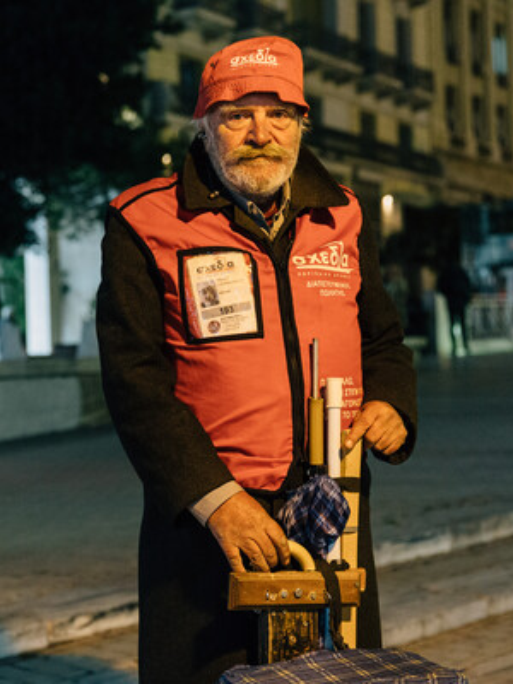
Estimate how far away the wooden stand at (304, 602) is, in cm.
243.0
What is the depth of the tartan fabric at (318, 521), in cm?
245.9
